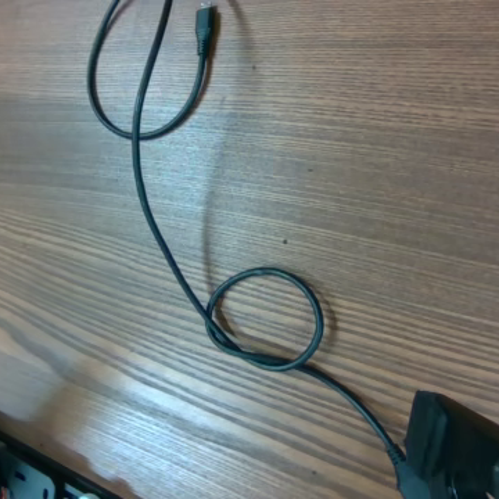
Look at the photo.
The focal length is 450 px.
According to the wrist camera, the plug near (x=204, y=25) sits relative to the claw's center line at 3.4 inches up.
